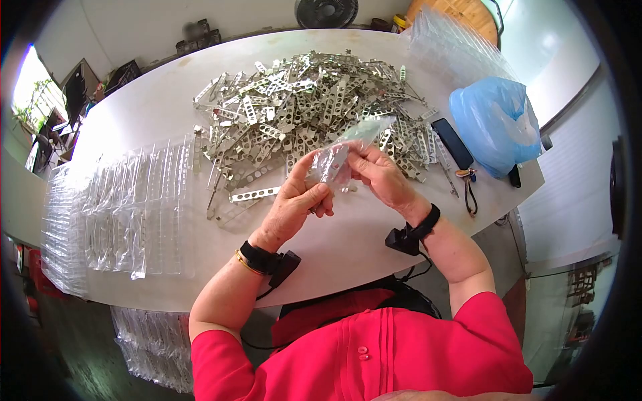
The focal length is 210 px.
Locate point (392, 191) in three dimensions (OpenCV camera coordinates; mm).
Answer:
(123, 6, 299)

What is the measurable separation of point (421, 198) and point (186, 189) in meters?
0.478

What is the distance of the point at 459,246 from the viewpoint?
0.904 ft

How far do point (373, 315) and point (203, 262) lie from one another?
33.1 centimetres

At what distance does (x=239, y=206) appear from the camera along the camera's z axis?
400mm

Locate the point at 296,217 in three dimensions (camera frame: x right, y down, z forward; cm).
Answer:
(-2.5, 4.5, 31.0)

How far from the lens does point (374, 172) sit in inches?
11.88

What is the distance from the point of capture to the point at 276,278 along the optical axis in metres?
0.331

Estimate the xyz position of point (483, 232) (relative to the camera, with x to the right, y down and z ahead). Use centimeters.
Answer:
(127.0, 33.5, 110.4)

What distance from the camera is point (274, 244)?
1.035 feet

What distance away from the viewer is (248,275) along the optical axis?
299 millimetres

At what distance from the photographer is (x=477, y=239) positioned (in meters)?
1.060

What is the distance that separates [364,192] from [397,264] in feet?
0.565

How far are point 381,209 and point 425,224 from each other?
0.126m

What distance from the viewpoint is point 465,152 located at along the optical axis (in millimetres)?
481

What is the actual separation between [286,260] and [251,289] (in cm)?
8.0

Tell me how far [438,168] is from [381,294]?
1.127ft

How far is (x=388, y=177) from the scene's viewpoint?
0.294 metres
